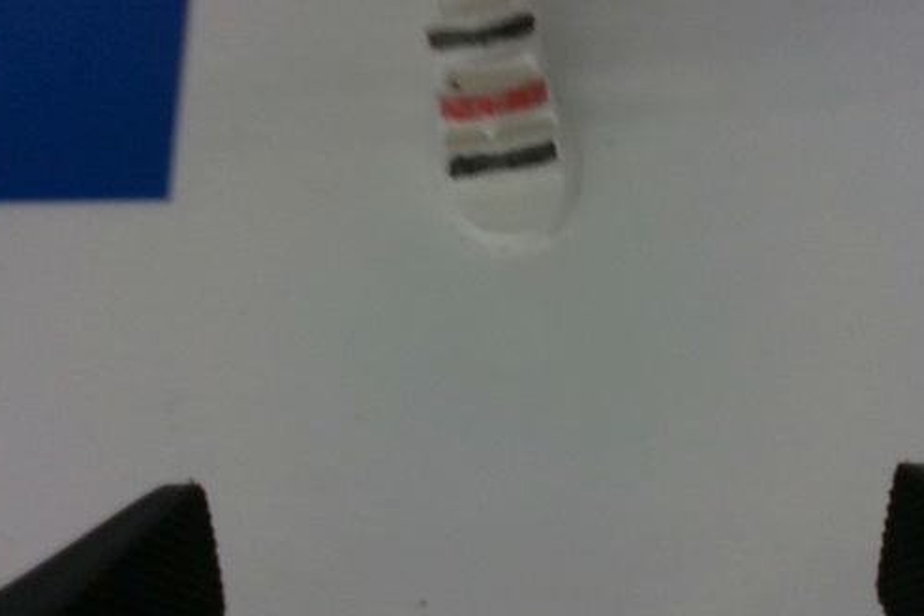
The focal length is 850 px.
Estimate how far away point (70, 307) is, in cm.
34.3
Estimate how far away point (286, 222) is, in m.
0.344
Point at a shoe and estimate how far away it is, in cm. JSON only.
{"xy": [504, 132], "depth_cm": 30.7}
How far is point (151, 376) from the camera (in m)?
0.335
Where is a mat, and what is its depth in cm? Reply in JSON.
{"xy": [42, 94], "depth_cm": 35.9}
